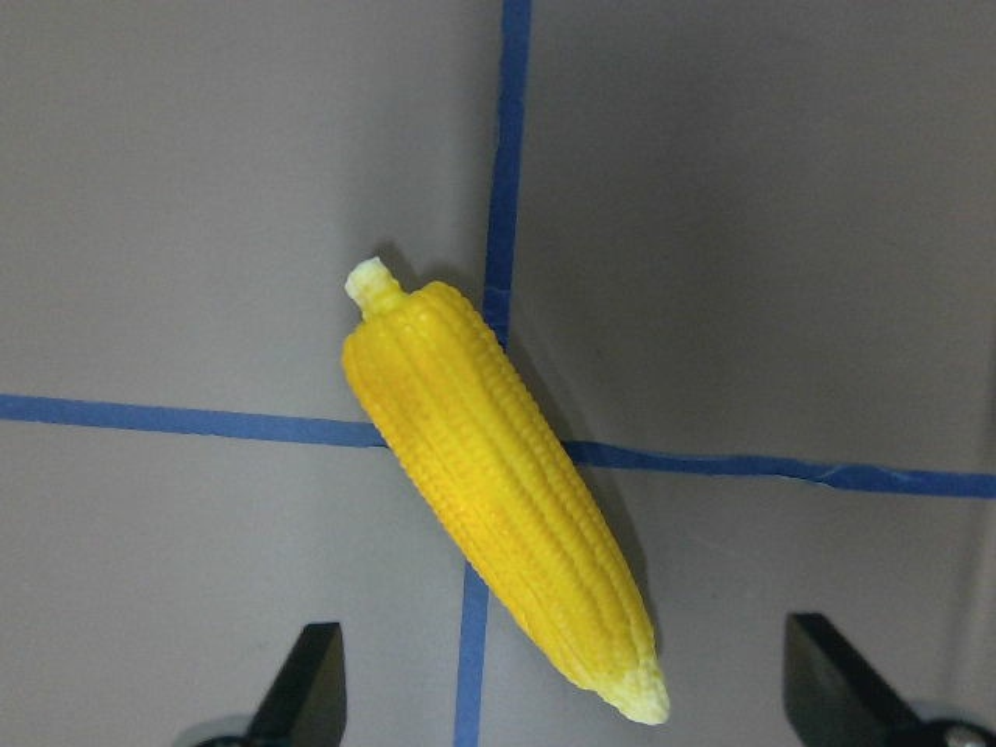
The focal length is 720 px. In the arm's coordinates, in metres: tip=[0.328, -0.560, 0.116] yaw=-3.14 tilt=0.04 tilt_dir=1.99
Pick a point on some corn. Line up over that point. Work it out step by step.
Corn: pixel (433, 380)
Where the gripper would land: (538, 520)
Error right in the image ≈ -0.033 m
Error up in the image ≈ 0.047 m
Image right, in the arm's axes = (cos(yaw), sin(yaw)) = (cos(-3.14), sin(-3.14)) = (-1.000, -0.002)
Image up, in the arm's axes = (-sin(yaw), cos(yaw)) = (0.002, -1.000)
Move = error right · image right + error up · image up = -0.033 · (-1.000, -0.002) + 0.047 · (0.002, -1.000) = (0.033, -0.047) m
Target = tip + move = (0.328, -0.560) + (0.033, -0.047) = (0.361, -0.607) m
Distance to move = √(0.033² + (-0.047)²) = 0.057 m
Already lined up (within 0.02 m)? 0.057 ≥ 0.02, so no
